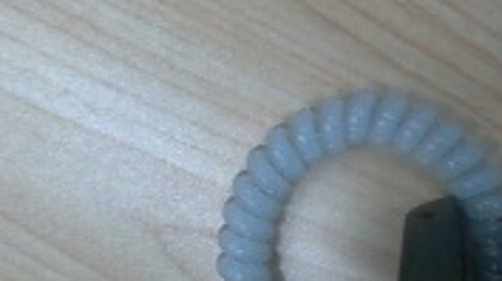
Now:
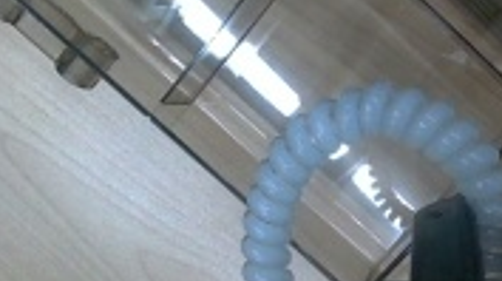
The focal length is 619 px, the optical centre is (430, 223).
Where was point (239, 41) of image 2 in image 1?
out of view
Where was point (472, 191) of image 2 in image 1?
moved
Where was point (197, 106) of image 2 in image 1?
out of view
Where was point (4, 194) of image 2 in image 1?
out of view
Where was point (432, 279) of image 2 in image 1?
on the gripper
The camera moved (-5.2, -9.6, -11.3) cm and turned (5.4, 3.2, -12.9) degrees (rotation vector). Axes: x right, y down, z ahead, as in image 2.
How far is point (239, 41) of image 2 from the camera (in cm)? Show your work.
Same point in image 1: out of view, so can't triangulate
Depth ≈ 20.0 cm
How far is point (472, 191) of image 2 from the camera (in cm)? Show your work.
Same point in image 1: it moved, so can't triangulate
Depth ≈ 10.6 cm
